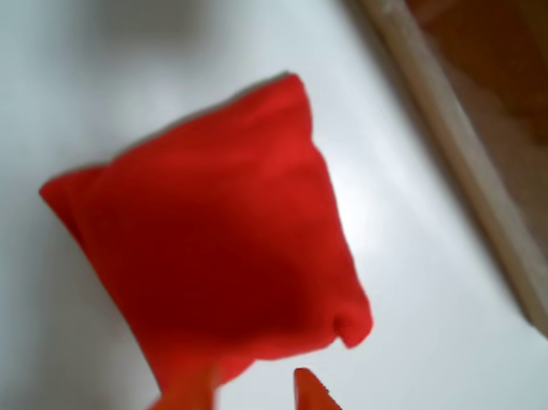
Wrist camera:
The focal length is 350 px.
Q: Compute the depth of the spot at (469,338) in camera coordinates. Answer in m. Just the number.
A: 0.150
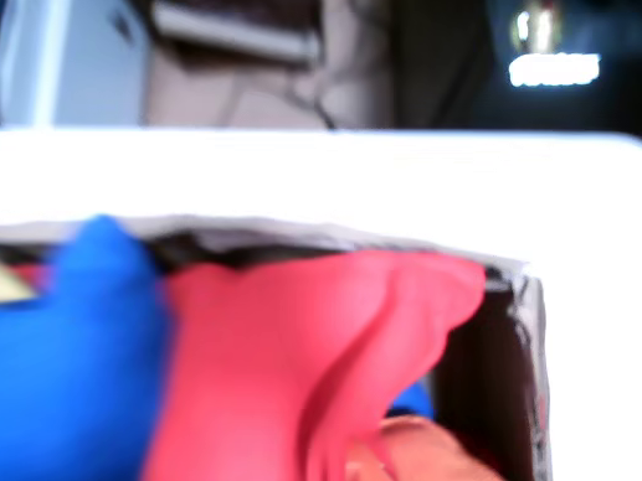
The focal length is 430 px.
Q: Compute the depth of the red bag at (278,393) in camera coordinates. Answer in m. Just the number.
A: 0.097
